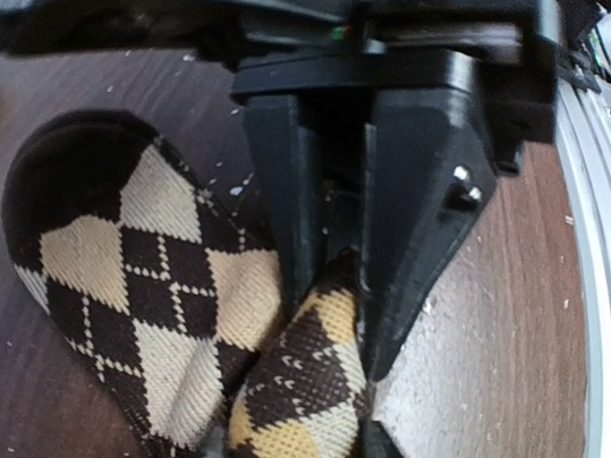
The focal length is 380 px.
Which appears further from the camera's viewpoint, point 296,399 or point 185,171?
point 185,171

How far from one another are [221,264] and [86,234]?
0.169ft

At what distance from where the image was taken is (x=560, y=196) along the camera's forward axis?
0.198 m

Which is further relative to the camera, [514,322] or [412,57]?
[514,322]

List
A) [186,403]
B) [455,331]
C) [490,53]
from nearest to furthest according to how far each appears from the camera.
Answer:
1. [490,53]
2. [186,403]
3. [455,331]

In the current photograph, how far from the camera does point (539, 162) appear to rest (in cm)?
21.0

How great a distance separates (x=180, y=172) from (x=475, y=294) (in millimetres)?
133

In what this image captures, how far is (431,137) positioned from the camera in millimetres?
74

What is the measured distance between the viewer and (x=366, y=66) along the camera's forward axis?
0.083 m

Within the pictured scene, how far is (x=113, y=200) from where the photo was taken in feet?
0.433

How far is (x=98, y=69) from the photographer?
0.186m

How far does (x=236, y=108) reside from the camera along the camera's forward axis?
184mm

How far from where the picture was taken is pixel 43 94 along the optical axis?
0.562 feet

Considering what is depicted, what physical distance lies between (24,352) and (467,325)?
174 millimetres

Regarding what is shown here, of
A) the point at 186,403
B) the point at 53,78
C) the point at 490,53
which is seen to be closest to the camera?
the point at 490,53

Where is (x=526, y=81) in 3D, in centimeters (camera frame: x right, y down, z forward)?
(5.2, -3.5, 7.5)

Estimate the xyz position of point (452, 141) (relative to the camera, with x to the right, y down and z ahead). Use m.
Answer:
(0.030, -0.018, 0.072)

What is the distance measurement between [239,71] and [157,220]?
6.2cm

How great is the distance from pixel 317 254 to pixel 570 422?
0.461ft

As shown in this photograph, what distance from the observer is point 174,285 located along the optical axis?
0.412 feet

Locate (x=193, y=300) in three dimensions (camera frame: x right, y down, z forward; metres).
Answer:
(-0.038, 0.024, 0.124)

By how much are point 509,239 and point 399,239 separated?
11.9 centimetres

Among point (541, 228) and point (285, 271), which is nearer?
point (285, 271)
